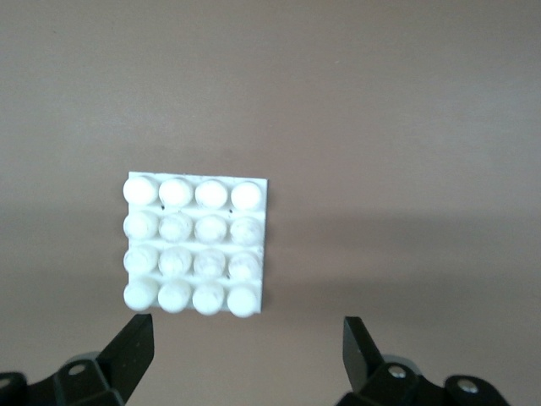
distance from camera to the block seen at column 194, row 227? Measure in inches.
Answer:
11.8 inches
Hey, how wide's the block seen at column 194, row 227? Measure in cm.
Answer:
12.6 centimeters
